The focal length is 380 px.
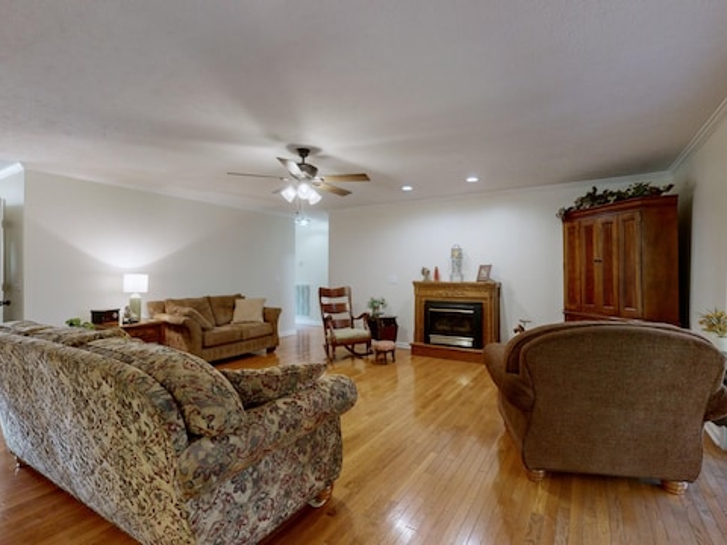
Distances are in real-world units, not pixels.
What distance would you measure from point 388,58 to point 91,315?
15.5ft

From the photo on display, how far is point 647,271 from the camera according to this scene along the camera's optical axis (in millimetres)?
3557

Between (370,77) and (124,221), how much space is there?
4.45 meters

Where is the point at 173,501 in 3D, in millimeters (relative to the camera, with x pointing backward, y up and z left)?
(-1474, -869, 713)

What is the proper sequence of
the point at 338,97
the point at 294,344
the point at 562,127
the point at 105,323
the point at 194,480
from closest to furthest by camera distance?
the point at 194,480, the point at 338,97, the point at 562,127, the point at 105,323, the point at 294,344

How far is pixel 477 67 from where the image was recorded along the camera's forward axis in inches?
82.7

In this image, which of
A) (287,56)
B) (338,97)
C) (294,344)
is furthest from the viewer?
(294,344)

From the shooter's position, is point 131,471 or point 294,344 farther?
point 294,344

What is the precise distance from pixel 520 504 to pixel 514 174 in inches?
142

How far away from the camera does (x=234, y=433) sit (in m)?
1.48

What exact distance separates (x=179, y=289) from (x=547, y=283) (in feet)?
17.7

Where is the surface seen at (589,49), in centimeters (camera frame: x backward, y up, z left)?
(-189, 116, -118)

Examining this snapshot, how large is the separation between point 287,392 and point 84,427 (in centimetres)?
90

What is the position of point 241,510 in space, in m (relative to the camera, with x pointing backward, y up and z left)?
(-1.62, -1.00, 0.51)

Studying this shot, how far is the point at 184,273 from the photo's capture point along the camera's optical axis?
5.95 metres

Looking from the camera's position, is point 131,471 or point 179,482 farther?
point 131,471

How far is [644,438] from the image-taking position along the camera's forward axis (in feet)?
6.66

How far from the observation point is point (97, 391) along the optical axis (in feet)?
5.23

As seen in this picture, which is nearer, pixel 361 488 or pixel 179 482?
pixel 179 482

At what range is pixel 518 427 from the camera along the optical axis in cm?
230

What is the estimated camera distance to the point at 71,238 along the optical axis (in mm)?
4795

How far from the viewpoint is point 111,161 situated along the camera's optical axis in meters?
4.10

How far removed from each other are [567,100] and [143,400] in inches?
115
